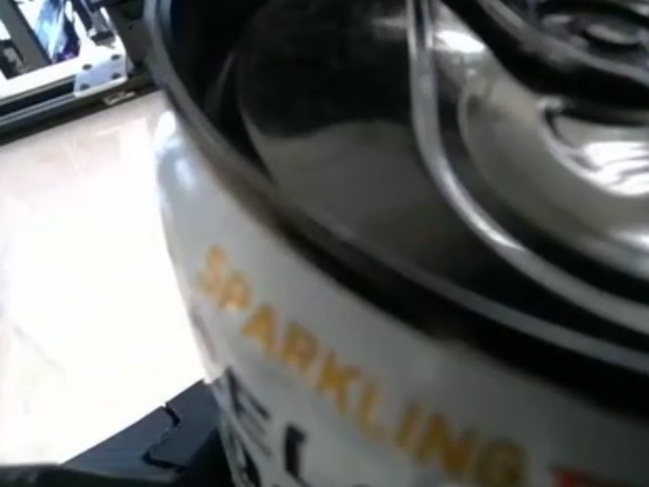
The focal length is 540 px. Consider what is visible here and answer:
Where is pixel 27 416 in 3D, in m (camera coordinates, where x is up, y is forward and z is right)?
(-0.087, 0.278, -0.149)

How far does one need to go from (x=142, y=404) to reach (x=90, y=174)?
10.06 inches

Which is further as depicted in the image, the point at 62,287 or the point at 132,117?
the point at 132,117

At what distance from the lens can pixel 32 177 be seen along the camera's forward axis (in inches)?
18.77

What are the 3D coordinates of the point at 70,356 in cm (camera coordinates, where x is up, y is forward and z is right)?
(-6.2, 30.3, -13.8)

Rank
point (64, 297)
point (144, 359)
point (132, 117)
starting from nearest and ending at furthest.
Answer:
1. point (144, 359)
2. point (64, 297)
3. point (132, 117)

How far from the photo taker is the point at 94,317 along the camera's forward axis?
323mm

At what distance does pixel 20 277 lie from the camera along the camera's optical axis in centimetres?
37.1

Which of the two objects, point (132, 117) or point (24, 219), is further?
point (132, 117)

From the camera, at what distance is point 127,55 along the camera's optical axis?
20.71 inches

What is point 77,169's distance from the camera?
0.469 metres

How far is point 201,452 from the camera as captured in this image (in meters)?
0.063

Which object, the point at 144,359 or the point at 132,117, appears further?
the point at 132,117

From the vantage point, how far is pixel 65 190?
44.6 cm

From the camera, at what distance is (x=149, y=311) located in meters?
0.316

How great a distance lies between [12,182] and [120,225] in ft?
0.505

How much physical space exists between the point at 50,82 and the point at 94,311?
35.4 cm

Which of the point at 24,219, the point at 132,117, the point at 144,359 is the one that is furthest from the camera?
the point at 132,117

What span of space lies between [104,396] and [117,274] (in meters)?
0.096

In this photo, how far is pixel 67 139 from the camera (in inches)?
20.45

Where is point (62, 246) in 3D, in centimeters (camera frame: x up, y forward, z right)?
(-0.2, 38.8, -18.0)

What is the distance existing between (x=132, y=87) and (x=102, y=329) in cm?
29.8

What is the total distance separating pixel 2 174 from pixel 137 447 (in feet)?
1.671
